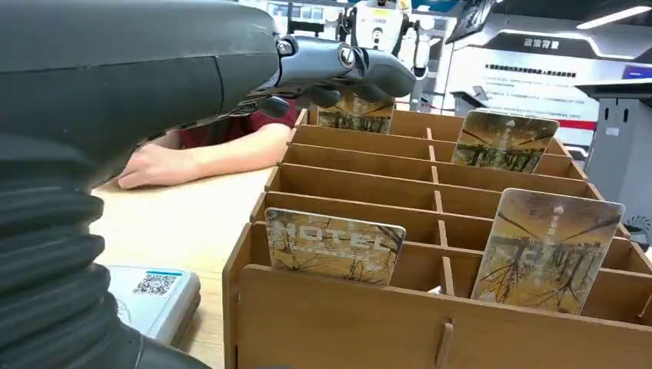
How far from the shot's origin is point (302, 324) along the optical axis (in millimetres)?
142

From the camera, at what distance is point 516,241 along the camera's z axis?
5.68 inches

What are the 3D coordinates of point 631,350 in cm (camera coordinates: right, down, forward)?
(11.7, 6.4, 12.7)

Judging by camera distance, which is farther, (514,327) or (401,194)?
(401,194)

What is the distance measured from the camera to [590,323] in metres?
0.126

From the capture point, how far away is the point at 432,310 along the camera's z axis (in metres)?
0.132

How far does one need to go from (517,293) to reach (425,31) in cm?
180.6

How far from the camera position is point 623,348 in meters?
0.127

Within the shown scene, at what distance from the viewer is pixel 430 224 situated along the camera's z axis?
171 millimetres

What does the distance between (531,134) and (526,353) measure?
119 millimetres

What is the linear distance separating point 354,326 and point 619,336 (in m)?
0.102

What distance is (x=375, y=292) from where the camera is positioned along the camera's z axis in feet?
0.438

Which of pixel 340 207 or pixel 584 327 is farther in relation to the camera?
pixel 340 207

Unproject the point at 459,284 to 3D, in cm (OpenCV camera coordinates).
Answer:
(6.0, 4.6, 15.5)

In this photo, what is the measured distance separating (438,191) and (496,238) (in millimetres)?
49

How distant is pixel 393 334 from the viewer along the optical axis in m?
0.138

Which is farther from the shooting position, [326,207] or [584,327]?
[326,207]

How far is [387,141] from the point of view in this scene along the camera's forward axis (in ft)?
0.738

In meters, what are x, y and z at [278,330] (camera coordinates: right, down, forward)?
(-0.023, 0.064, 0.145)

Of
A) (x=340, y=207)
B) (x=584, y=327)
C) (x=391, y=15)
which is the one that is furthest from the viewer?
(x=391, y=15)

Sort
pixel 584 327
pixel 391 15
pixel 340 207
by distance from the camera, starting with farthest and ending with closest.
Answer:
pixel 391 15
pixel 340 207
pixel 584 327

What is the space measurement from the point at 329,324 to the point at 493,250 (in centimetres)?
8.0

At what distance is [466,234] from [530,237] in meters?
0.032
